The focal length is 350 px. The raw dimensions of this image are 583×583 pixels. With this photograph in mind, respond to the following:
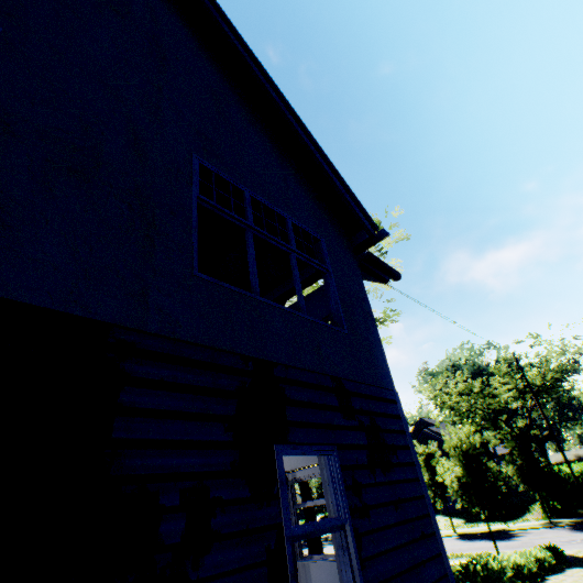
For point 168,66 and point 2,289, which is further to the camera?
point 168,66

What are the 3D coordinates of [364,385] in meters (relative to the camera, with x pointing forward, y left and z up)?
(5.36, -1.13, -1.46)

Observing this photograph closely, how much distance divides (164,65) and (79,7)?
1.17 metres

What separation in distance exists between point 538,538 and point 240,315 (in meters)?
26.4

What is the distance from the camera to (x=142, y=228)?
11.9ft

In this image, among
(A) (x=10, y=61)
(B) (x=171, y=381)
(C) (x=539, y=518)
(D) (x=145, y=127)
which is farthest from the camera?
(C) (x=539, y=518)

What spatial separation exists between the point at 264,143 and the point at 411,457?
6.12 m

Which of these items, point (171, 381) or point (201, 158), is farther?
point (201, 158)

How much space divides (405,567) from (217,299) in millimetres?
3865

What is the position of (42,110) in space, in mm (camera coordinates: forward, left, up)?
(3414, 2360, 1705)

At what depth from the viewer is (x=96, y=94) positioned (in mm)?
4078

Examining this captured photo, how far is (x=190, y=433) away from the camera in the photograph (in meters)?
2.91

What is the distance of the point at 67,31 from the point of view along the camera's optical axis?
4.23 meters

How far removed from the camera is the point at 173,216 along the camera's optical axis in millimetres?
4039

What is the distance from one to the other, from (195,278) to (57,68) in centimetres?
264

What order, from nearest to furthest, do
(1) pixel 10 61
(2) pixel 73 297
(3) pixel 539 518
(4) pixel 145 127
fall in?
(2) pixel 73 297, (1) pixel 10 61, (4) pixel 145 127, (3) pixel 539 518

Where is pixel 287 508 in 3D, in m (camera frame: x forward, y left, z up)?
(3.24, 0.03, -2.06)

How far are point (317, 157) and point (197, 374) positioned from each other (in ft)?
17.8

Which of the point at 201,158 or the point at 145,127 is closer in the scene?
the point at 145,127

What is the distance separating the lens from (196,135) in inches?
206

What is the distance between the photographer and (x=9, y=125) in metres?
3.08

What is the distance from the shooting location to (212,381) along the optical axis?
10.9 feet

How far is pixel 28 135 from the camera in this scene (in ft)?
10.4
